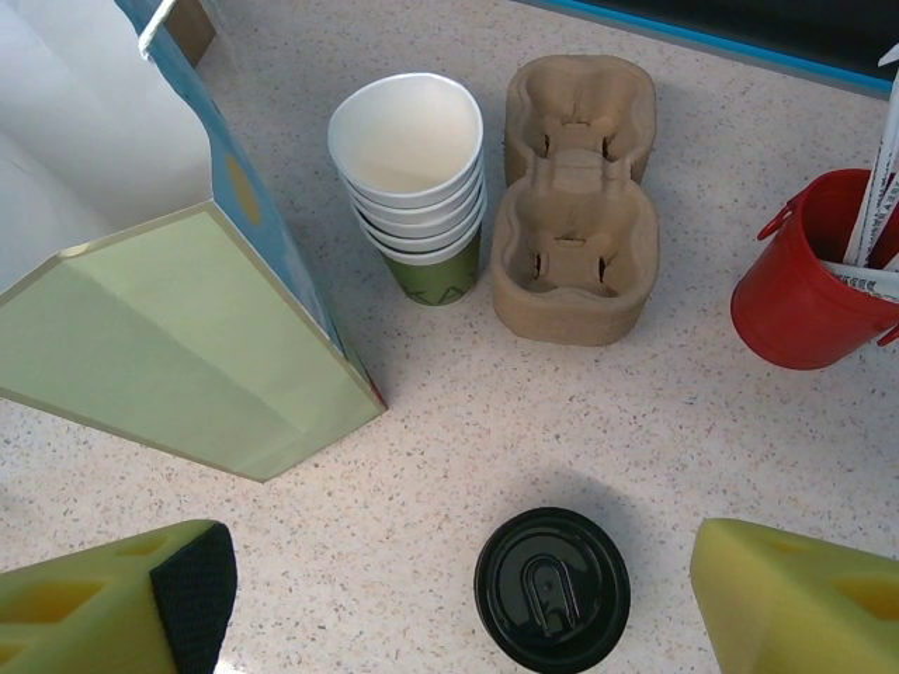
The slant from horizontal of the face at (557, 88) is 62°.
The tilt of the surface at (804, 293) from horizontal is 89°.
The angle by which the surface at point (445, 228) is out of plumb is 3°.
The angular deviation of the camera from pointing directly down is 23°.
